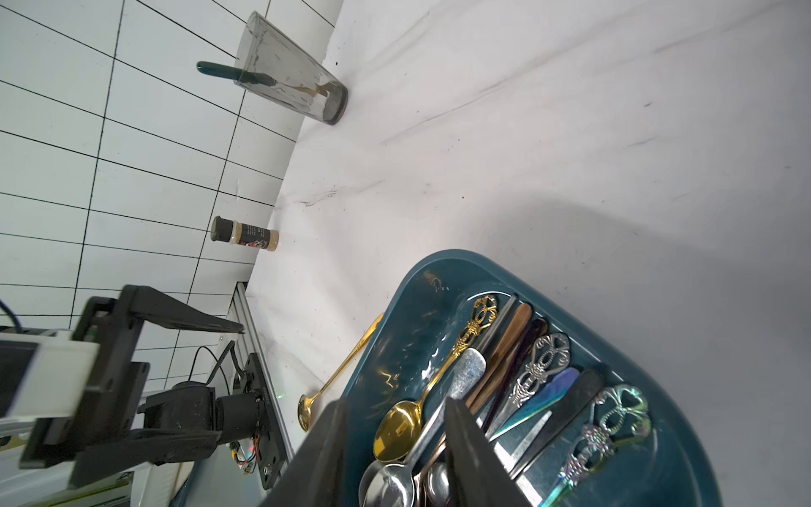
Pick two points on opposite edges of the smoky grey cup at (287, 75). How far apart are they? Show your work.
True size ≈ 7.7 cm
Edge pixels: (268, 99), (306, 52)
Size in pixels = √((306 − 268)² + (99 − 52)²) = 60 px
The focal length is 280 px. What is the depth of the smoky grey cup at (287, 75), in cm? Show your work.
Distance = focal length × true size / size in pixels = 280 × 7.7 / 60 = 35.9 cm
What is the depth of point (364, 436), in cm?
25.4
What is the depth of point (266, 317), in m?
0.523
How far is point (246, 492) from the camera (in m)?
0.467
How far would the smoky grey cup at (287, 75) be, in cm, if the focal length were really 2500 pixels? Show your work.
Distance = focal length × true size / size in pixels = 2500 × 7.7 / 60 = 320.8 cm
